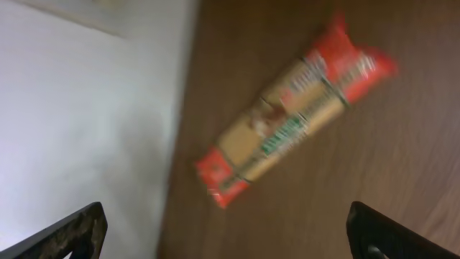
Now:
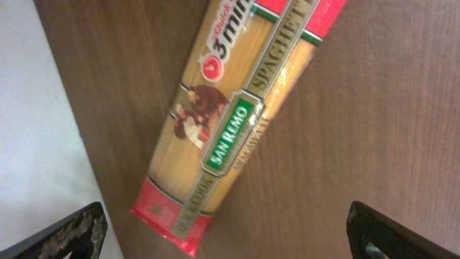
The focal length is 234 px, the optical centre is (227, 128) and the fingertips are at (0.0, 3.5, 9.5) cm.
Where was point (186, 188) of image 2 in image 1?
[241, 160]
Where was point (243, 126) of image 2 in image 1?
[291, 132]
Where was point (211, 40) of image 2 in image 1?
[290, 82]
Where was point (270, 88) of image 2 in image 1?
[313, 117]
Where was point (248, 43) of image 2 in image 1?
[311, 92]
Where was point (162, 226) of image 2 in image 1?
[213, 181]
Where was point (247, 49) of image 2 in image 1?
[309, 94]
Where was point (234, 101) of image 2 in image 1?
[291, 117]
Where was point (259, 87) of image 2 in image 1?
[308, 114]
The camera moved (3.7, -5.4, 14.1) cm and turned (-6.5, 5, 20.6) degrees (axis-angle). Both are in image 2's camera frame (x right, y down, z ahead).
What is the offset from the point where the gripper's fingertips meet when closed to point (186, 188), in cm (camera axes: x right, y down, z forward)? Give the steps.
Match in image 1: (241, 160)
Lens distortion: small
Corrected for the turn = (241, 160) rotated by (6.5, -5, -20.6) degrees = (226, 130)
Shift in y = 130 − 188 = -58 px
Pixels from centre = 130 − 128 = 2 px
Depth = (focal length × move down − pixels from centre × move ahead) ÷ shift = (234 × (-5.4) − 2 × 14.1) ÷ (-58) = (-1263.6 − 28.2) ÷ (-58) = -1291.8 ÷ (-58) = 22.3 cm
Right of the camera = (x − centre x) × depth ÷ focal length = (186 − 227) × 22.3 ÷ 234 = -3.9 cm
Down from the camera = (y − centre y) × depth ÷ focal length = (188 − 128) × 22.3 ÷ 234 = 5.7 cm
Offset = (right, down, depth) − fingertips = (-3.9, 5.7, 22.3) − (0.0, 3.5, 9.5) = (-3.9, 2.2, 12.8) cm
Between the fingers? no
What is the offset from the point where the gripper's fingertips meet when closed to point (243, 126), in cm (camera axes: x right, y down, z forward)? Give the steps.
Match in image 1: (291, 132)
Lens distortion: small
Corrected for the turn = (291, 132) rotated by (6.5, -5, -20.6) degrees = (263, 87)
Shift in y = 87 − 126 = -39 px
Pixels from centre = 87 − 128 = -41 px
Depth = (focal length × move down − pixels from centre × move ahead) ÷ shift = (234 × (-5.4) − (-41) × 14.1) ÷ (-39) = (-1263.6 − (-578.1)) ÷ (-39) = -685.5 ÷ (-39) = 17.6 cm
Right of the camera = (x − centre x) × depth ÷ focal length = (243 − 227) × 17.6 ÷ 234 = 1.2 cm
Down from the camera = (y − centre y) × depth ÷ focal length = (126 − 128) × 17.6 ÷ 234 = -0.2 cm
Offset = (right, down, depth) − fingertips = (1.2, -0.2, 17.6) − (0.0, 3.5, 9.5) = (1.2, -3.7, 8.1) cm
Between the fingers? no
